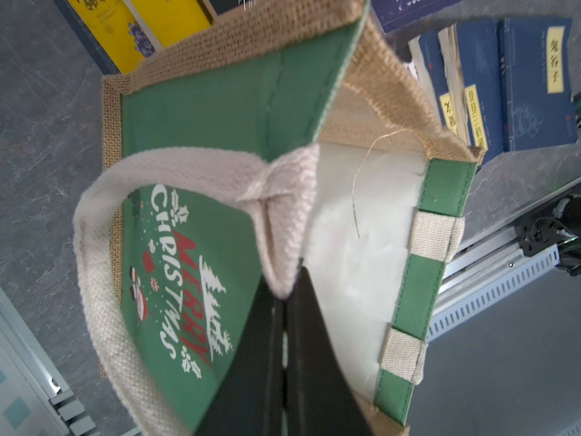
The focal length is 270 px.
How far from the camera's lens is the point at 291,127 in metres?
0.071

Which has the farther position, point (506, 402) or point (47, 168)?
point (506, 402)

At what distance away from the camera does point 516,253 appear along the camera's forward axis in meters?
0.488

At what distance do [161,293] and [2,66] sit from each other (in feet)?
1.383

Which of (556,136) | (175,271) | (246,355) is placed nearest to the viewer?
(246,355)

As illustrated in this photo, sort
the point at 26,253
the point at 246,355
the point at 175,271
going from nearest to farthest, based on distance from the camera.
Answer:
the point at 246,355 → the point at 175,271 → the point at 26,253

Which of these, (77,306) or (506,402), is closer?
(77,306)

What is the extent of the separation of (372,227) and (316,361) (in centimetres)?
17.7

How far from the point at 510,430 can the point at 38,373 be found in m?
0.759

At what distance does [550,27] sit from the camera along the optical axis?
0.426 meters

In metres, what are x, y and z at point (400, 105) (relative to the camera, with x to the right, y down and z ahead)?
(0.045, -0.044, 0.112)

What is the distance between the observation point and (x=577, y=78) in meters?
0.459

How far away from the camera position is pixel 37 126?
341mm

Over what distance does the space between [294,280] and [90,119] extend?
0.413 metres

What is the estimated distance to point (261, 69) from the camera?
0.252 feet

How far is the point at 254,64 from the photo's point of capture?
79mm

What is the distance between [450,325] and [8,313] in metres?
0.650

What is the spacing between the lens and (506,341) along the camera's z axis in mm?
502

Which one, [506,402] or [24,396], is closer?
[24,396]

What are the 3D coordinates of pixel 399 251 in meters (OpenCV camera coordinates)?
(0.090, 0.026, 0.229)

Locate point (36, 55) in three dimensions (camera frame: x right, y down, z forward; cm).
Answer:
(-34.7, -20.7, 34.7)

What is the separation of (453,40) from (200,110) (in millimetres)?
438

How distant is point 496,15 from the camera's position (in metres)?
0.417
